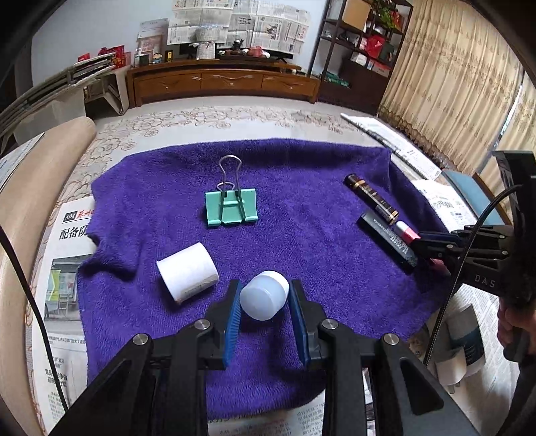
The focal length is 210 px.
Q: To move the black flat case at pixel [389, 240] off the picture by the shortest route, should it be slid right or left?
A: Right.
Q: Subtracting the camera distance of the green binder clip from that of the small white bottle at pixel [265, 295], is the result negative or positive?
A: Negative.
Q: Zoomed in at the top of this image and scrolling down, which of the small white bottle at pixel [265, 295] or the green binder clip comes into view first?
A: The green binder clip.
